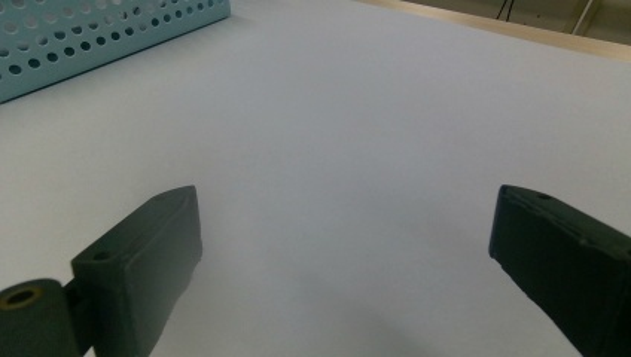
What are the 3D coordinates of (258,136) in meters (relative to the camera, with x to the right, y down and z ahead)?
(-0.041, -0.031, 0.236)

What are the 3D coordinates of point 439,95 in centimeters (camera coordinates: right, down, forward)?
(10.3, -6.8, 26.6)

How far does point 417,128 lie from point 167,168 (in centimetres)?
17.7

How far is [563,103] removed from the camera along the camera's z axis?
253 mm

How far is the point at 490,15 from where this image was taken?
1.25 metres

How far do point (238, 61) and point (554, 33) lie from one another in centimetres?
37.5

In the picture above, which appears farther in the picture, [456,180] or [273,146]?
[273,146]

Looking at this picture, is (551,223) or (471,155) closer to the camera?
(551,223)

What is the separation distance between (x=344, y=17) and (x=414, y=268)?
0.34m

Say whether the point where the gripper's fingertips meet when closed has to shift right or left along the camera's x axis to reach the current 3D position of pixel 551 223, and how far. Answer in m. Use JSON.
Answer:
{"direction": "right", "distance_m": 0.046}

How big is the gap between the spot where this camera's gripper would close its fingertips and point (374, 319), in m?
0.07

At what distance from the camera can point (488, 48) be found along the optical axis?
32.5cm

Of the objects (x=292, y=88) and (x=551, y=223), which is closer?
(x=551, y=223)

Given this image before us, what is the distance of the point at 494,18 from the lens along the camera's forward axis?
1.24 metres

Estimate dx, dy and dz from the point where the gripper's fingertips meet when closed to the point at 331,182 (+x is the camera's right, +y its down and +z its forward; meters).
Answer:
(0.001, -0.004, 0.089)

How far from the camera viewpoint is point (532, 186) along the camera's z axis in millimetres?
193

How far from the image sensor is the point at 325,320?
0.14 meters

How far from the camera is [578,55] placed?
30.7 centimetres

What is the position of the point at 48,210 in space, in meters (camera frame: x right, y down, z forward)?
(-0.161, 0.020, 0.194)

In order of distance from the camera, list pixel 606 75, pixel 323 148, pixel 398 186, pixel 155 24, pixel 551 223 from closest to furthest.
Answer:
pixel 551 223
pixel 398 186
pixel 323 148
pixel 606 75
pixel 155 24

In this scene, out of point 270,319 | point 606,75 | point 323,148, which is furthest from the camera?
point 606,75

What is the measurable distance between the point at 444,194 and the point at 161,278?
16.5 cm

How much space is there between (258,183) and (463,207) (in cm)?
12.2

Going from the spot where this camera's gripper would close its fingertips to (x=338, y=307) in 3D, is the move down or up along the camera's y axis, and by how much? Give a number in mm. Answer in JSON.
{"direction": "down", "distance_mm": 52}

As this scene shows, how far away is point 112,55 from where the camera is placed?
1.079ft

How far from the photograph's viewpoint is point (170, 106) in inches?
10.62

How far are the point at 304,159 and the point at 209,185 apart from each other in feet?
0.21
